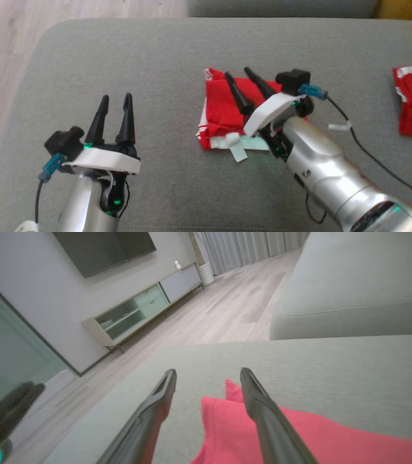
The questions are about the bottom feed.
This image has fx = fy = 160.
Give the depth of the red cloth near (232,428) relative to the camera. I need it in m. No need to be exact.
approximately 0.15 meters
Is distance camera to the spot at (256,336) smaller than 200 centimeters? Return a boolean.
true
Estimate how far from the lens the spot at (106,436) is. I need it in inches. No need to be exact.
approximately 12 inches
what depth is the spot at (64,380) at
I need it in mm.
approximately 2105 millimeters
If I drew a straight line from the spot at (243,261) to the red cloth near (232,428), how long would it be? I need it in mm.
approximately 4003 millimeters
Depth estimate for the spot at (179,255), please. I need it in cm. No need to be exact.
approximately 291 centimeters
